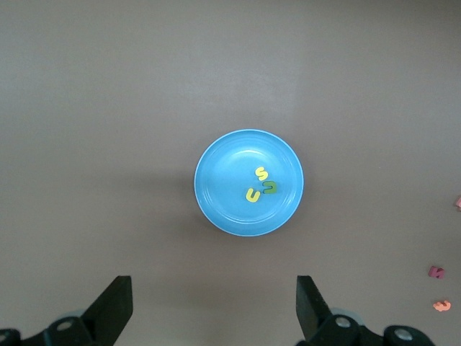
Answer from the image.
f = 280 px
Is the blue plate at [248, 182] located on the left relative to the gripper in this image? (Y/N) N
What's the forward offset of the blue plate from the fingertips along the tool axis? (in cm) approx. 35.9 centimetres
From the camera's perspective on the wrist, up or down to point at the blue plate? up
